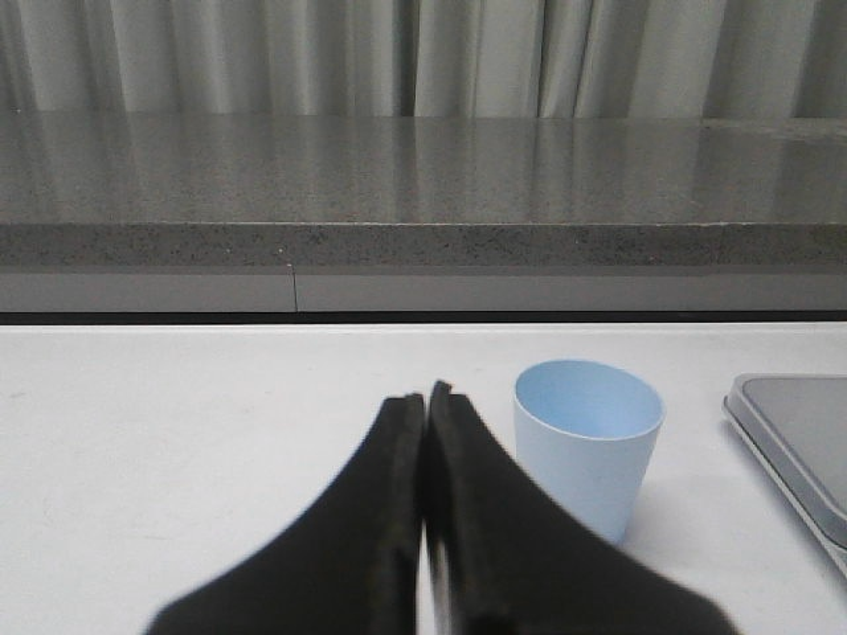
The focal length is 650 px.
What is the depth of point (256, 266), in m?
0.539
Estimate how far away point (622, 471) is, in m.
0.318
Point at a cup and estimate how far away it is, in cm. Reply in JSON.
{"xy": [589, 417], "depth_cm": 37.5}
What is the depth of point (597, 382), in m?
0.372
